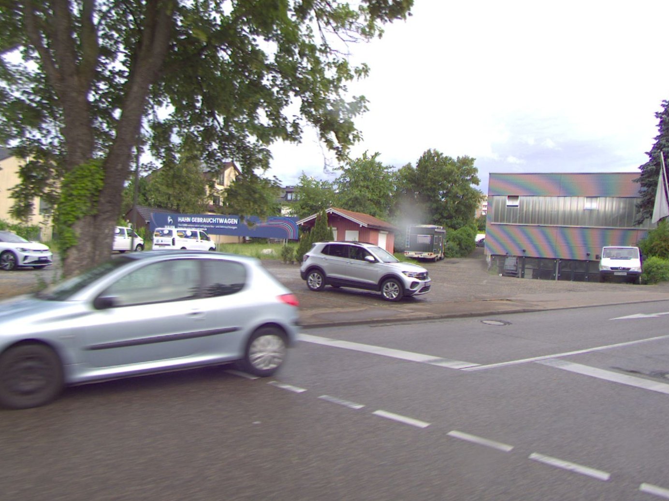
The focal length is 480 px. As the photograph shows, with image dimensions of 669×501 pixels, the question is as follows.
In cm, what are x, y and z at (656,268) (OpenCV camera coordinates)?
(1815, 97, 2816)

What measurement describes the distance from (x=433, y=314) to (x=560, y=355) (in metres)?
3.95

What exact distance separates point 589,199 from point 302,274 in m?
41.3

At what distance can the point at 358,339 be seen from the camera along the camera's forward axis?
7.80m

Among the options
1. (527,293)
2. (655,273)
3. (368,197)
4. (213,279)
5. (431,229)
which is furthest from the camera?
(368,197)

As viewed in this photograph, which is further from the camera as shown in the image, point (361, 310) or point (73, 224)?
point (361, 310)

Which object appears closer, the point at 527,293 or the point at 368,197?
the point at 527,293

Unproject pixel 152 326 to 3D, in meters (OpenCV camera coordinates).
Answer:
(-1.87, 0.74, 4.74)

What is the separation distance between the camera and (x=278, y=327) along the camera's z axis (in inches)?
222

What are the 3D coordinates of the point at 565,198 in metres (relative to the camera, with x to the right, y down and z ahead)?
(19.44, -4.21, 41.57)

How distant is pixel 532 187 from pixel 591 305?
31.0m

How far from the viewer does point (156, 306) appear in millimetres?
4797

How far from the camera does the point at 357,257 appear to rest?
14509 millimetres

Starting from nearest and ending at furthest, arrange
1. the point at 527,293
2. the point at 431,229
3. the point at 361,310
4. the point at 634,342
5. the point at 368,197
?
1. the point at 634,342
2. the point at 361,310
3. the point at 527,293
4. the point at 431,229
5. the point at 368,197

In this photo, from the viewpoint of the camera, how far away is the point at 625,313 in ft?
38.8

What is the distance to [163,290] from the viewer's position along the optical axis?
193 inches

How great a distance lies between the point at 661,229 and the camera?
31720 mm

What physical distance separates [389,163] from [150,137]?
5251 cm

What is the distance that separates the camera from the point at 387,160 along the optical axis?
6289cm

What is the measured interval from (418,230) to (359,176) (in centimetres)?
2442

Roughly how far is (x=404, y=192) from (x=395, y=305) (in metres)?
54.9

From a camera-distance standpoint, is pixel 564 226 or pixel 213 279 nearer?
pixel 213 279

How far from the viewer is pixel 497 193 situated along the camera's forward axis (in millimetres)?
43514
